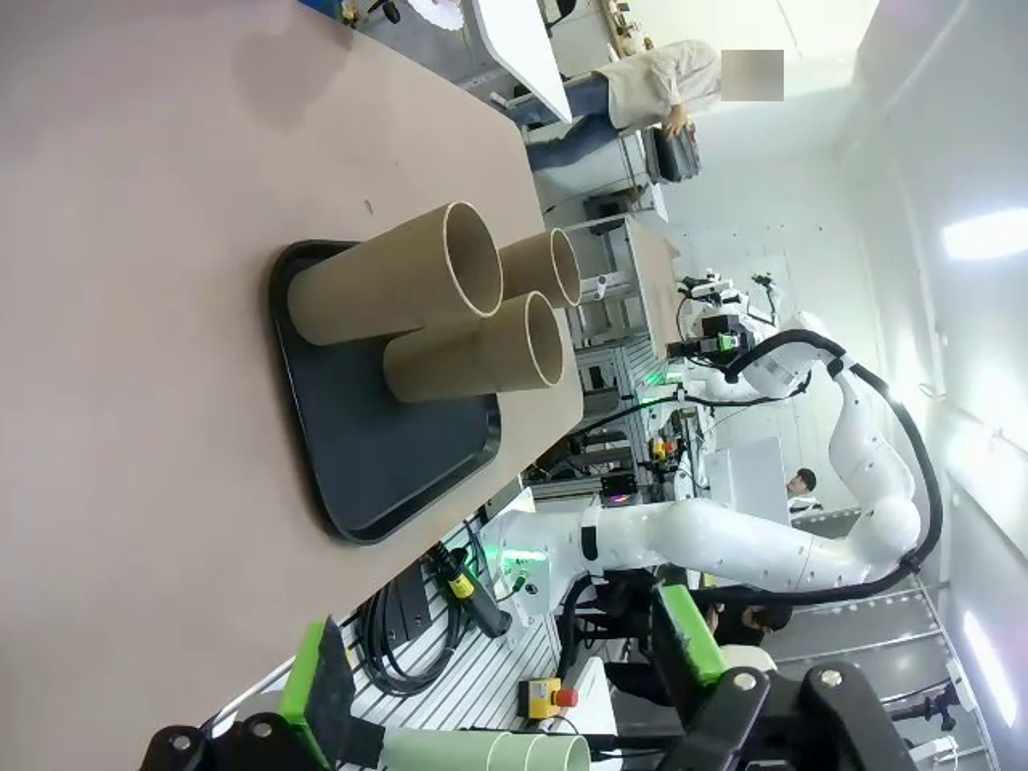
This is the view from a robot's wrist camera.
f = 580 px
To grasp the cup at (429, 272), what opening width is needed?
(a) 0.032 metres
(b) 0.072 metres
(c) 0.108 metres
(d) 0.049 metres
(b)
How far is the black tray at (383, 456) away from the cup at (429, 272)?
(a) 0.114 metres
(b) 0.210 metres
(b)
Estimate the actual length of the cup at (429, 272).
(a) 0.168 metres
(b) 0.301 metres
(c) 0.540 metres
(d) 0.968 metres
(a)
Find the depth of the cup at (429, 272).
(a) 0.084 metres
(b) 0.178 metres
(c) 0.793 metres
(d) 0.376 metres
(d)
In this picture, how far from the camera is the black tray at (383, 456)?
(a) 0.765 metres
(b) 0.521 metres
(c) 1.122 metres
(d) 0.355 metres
(b)
